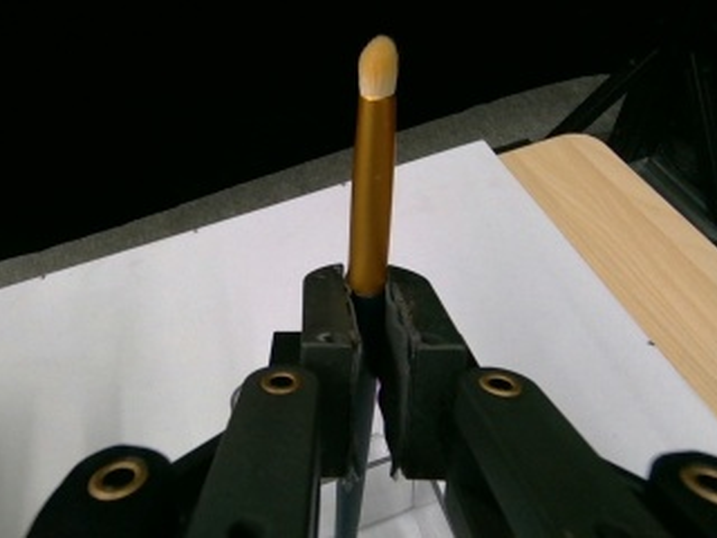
Tell me the distance from the camera to the brush at (373, 158). Spell it out.
nine centimetres
how far away is the point at (417, 211) from the camera in this shot
Spell it out.
thirty-seven centimetres
What distance is the point at (79, 357) from the camera at? Spell it out.
thirty-two centimetres
Estimate how far from the lens the point at (157, 265) is. Spell it out.
thirty-six centimetres
